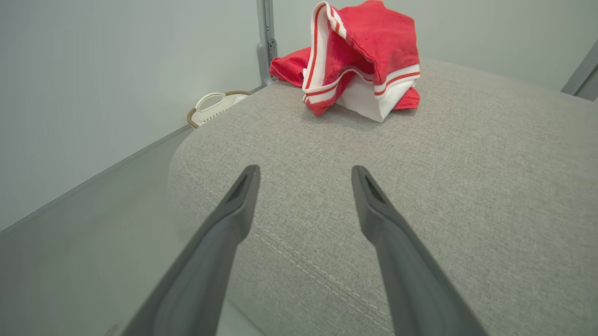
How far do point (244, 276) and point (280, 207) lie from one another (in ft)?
0.228

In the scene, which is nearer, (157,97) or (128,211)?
(128,211)

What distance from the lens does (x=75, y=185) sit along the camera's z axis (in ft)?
1.775

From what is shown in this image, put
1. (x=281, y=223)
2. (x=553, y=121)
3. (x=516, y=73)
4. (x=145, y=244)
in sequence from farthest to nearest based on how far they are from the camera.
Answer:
(x=516, y=73), (x=145, y=244), (x=553, y=121), (x=281, y=223)

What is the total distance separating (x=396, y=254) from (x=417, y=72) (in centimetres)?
26.8

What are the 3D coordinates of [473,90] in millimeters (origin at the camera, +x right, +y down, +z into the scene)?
(248, -100, 318)

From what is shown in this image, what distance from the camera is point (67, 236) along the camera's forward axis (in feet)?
1.517

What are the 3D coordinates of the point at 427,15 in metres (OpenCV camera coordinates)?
(0.363, -0.413, 0.631)

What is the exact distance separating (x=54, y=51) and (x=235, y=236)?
24.33 inches

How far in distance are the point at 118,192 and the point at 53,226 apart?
145 millimetres

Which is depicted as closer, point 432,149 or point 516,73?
point 432,149

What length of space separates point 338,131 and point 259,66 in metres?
0.774

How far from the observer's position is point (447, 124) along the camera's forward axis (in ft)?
0.844

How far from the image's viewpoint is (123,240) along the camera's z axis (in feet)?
1.511

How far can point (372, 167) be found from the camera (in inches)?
8.69

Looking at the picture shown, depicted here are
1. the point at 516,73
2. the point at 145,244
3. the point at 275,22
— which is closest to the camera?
the point at 145,244

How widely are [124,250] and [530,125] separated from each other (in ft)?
2.247

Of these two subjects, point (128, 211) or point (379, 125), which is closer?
point (379, 125)

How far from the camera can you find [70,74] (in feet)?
1.481

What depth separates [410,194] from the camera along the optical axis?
0.199m

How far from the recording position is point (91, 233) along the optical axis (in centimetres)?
47.0

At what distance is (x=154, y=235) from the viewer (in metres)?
0.474

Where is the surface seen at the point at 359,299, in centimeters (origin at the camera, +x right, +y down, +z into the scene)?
(4.3, 9.8, 15.9)
